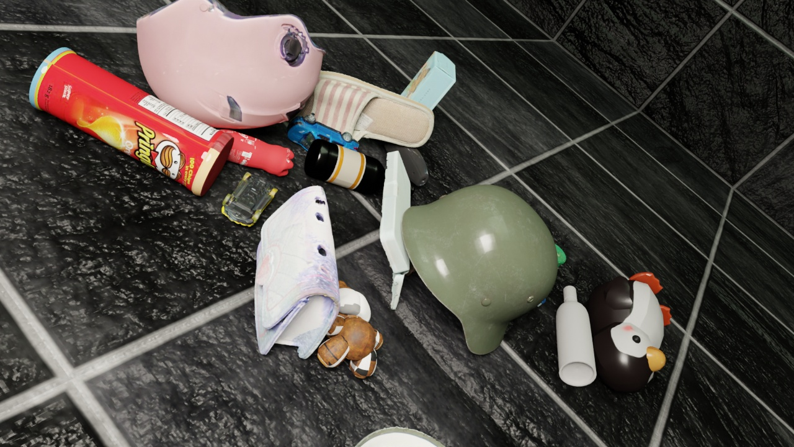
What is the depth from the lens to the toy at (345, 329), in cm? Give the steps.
Edges: (352, 289), (328, 368)
Real size parallel to the image plane ~ 9.5 cm
Size in the image = sqrt((352 - 328)**2 + (368 - 289)**2) = 83 px
Focal length ~ 570 px
Depth = focal length * real size / size in the image = 570 * 9.5 / 83 = 65.2 cm
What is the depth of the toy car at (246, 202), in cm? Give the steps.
Edges: (262, 179), (232, 221)
Real size parallel to the image plane ~ 6.7 cm
Size in the image = sqrt((262 - 232)**2 + (221 - 179)**2) = 52 px
Depth = focal length * real size / size in the image = 570 * 6.7 / 52 = 73.4 cm
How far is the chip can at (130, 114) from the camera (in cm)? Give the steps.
Edges: (36, 70), (222, 169)
Real size parallel to the image plane ~ 25.4 cm
Size in the image = sqrt((222 - 36)**2 + (169 - 70)**2) = 211 px
Depth = focal length * real size / size in the image = 570 * 25.4 / 211 = 68.6 cm
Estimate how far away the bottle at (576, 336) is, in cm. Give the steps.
Edges: (567, 286), (579, 386)
Real size parallel to the image plane ~ 16.1 cm
Size in the image = sqrt((579 - 567)**2 + (386 - 286)**2) = 101 px
Depth = focal length * real size / size in the image = 570 * 16.1 / 101 = 90.9 cm
